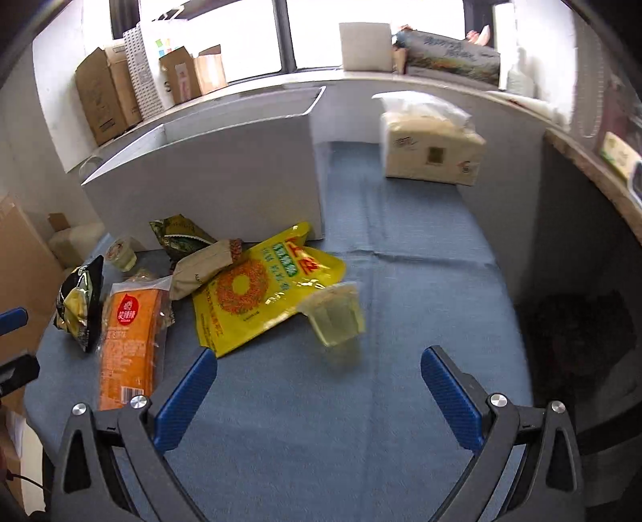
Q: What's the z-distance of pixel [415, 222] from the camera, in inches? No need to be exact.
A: 9 in
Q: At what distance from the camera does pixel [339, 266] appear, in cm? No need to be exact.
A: 18 cm
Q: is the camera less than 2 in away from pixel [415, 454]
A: No
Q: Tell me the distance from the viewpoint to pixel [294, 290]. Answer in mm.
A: 180 mm
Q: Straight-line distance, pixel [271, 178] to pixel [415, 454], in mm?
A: 221 mm
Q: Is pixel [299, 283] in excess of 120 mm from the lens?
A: Yes
